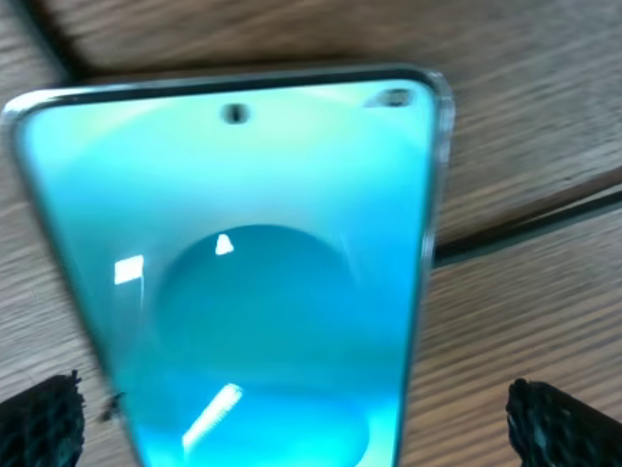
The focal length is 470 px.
1. Quick one: depth of the bench at (592, 79) in mm?
99 millimetres
2. Tell me the distance from the camera to the spot at (124, 135). Report lengths in mm.
77 millimetres
3. What's the distance from my viewpoint to the spot at (387, 59) in mm?
89 millimetres
4. Which is further into the scene, the spot at (69, 299) or the spot at (22, 405)?
The spot at (69, 299)
5. Estimate the true distance between the bench at (592, 79) and the spot at (124, 135). Report lengths in mm.
95 millimetres
6. How far does the camera sit from the spot at (130, 355) in mm?
97 millimetres
